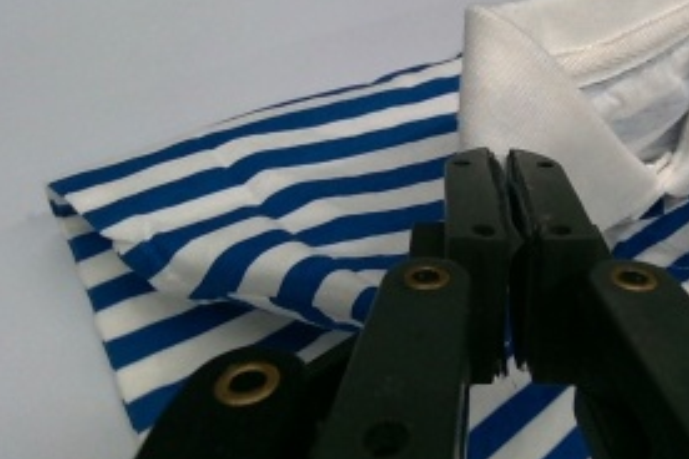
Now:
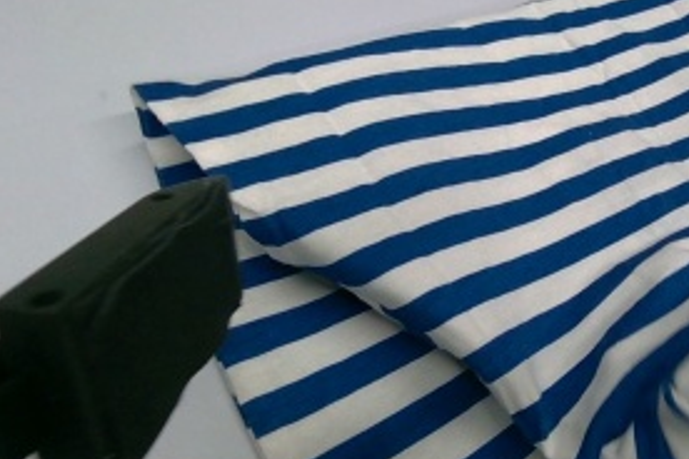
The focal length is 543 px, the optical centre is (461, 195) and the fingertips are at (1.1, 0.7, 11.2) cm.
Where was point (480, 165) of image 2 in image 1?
[380, 180]
